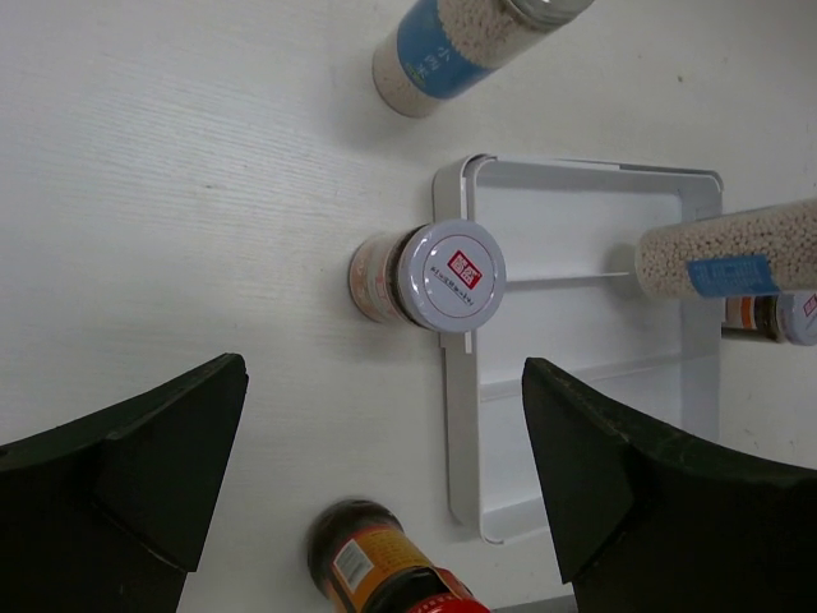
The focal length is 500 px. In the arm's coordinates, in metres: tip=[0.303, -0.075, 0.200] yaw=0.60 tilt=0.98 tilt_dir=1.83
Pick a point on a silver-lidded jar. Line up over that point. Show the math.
Silver-lidded jar: pixel (434, 275)
Going straight down, the gripper lands at: (260, 341)
Error right in the picture ≈ 0.070 m
Error up in the picture ≈ 0.037 m
Picture right, in the arm's axes = (cos(yaw), sin(yaw)) = (cos(0.60), sin(0.60)) = (0.825, 0.565)
Picture up, in the arm's axes = (-sin(yaw), cos(yaw)) = (-0.565, 0.825)
Move = error right × picture right + error up × picture up = 0.070 × (0.825, 0.565) + 0.037 × (-0.565, 0.825) = (0.037, 0.070) m
New position = tip + move = (0.303, -0.075) + (0.037, 0.070) = (0.340, -0.005) m
Distance to move = √(0.037² + 0.070²) = 0.079 m
Lined up already (within 0.02 m)? 0.079 ≥ 0.02, so no
